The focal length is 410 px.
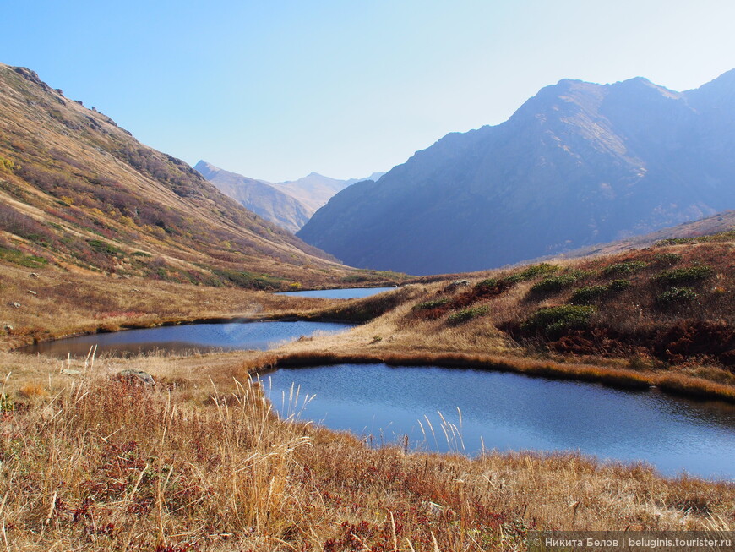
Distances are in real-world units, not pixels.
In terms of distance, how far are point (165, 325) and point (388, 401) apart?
3637 centimetres

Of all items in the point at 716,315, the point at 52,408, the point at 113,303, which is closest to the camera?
the point at 52,408

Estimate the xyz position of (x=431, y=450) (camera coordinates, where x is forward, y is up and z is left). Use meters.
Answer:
(13.29, -5.72, -2.09)

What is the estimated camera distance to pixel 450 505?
5812mm

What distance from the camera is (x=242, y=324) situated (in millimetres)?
48562

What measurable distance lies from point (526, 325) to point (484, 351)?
3296 mm

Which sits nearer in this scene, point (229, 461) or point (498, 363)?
point (229, 461)

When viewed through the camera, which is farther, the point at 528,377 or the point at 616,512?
the point at 528,377

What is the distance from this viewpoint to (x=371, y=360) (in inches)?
1089

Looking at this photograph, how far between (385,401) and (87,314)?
129 ft

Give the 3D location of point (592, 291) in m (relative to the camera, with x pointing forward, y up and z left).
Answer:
(26.28, -0.98, -14.57)

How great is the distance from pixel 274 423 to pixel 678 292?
77.2 feet

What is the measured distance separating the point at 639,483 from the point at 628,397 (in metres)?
9.15

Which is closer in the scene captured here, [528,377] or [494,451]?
[494,451]

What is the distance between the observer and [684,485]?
9188mm

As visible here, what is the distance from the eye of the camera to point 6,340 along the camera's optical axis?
31.8 m

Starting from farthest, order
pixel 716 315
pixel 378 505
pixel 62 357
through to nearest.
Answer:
pixel 62 357 > pixel 716 315 > pixel 378 505

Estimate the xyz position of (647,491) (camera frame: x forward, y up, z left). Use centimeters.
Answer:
(899, -477, -620)

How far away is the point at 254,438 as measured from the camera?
641 cm

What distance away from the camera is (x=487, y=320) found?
2969 cm

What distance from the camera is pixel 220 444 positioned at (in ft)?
21.0

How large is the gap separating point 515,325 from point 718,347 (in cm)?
1079

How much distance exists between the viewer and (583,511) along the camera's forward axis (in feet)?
22.5
